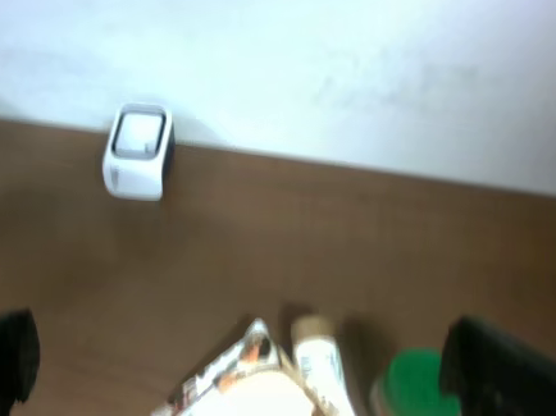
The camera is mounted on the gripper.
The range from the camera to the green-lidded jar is 36.3cm.
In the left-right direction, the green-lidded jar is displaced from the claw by 15.1cm right.
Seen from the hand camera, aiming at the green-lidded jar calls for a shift down.
